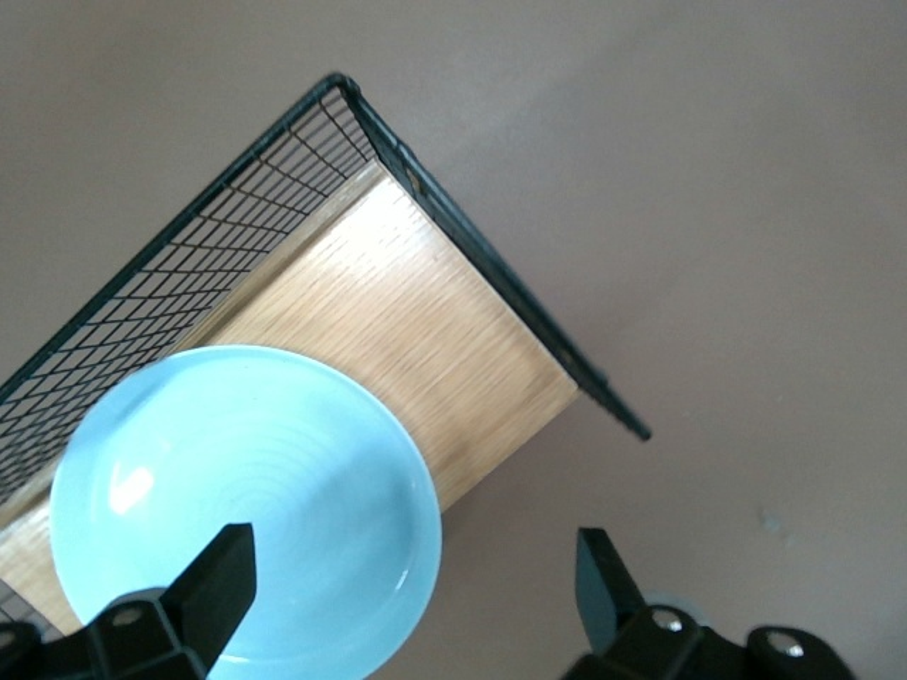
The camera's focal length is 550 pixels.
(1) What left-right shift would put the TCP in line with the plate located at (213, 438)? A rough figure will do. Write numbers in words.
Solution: eleven centimetres left
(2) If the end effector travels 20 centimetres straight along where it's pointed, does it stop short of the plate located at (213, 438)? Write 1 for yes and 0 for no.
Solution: 0
